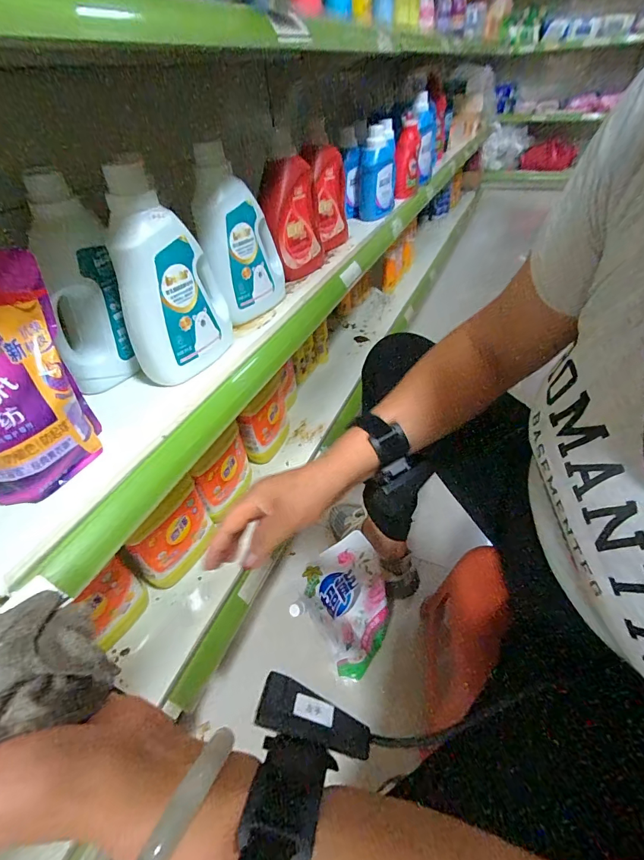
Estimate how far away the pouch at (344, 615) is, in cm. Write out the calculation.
Edges: (352, 531), (352, 680)
Actual span ≈ 25.3 cm
Span in the image = 680 - 531 = 149 px
Focal length ≈ 390 px
Distance = focal length · actual span / span in the image = 390 · 25.3 / 149 = 66.2 cm
